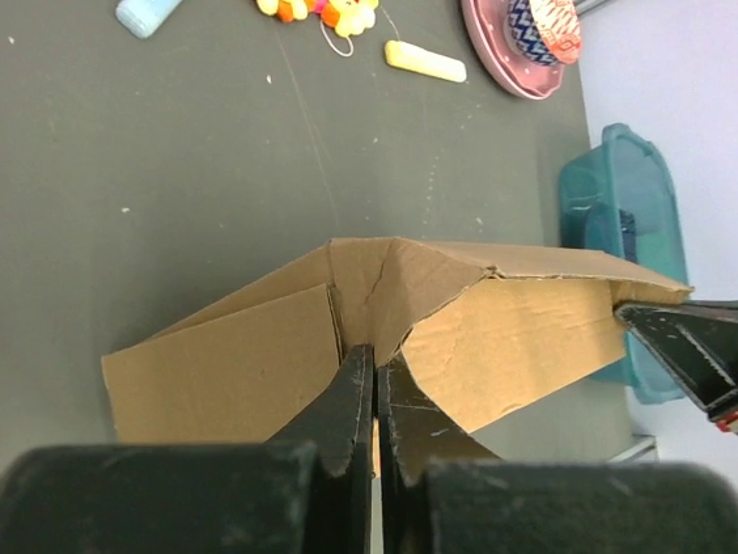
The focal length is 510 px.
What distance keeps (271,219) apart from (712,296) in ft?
2.23

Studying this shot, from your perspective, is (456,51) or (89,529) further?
(456,51)

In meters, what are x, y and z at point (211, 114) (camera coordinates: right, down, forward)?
(-0.111, -0.114, 0.363)

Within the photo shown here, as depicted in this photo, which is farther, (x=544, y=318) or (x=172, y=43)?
(x=172, y=43)

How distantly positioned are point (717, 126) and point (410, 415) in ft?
2.80

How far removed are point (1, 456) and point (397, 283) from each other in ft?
0.79

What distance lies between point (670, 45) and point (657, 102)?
0.09m

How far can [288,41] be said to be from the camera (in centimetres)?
42.0

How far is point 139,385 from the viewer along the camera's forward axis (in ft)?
0.82

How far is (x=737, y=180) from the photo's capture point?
2.356ft

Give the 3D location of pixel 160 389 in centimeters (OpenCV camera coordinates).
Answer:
(-9.7, 5.2, 23.5)

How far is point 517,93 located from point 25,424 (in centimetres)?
59.0

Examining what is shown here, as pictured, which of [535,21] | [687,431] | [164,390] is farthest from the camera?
[687,431]

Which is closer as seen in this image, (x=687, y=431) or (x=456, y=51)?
(x=456, y=51)

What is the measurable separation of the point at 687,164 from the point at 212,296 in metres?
0.75

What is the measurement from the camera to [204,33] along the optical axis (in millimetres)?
369

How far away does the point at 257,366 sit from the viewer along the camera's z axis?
18.4cm

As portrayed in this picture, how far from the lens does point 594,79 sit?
87.3cm

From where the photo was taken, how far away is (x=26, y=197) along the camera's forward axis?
279 mm

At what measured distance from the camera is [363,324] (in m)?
0.15

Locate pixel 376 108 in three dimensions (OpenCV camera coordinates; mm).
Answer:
(7, -157, 480)

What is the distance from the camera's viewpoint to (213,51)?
1.220ft

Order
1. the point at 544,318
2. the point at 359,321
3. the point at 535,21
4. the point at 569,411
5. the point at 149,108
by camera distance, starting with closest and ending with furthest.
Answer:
1. the point at 359,321
2. the point at 544,318
3. the point at 149,108
4. the point at 535,21
5. the point at 569,411
